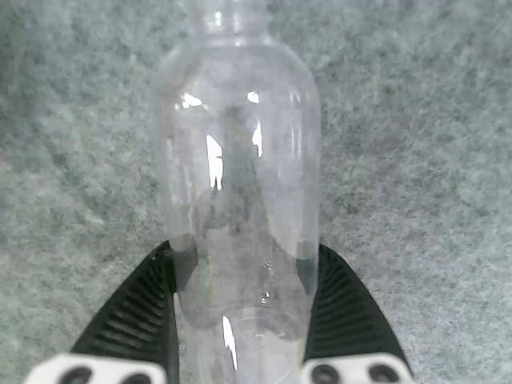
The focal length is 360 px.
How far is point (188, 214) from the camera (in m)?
0.116
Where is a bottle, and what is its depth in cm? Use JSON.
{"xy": [237, 110], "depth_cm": 10.3}
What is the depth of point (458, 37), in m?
0.106
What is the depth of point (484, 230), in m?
0.131
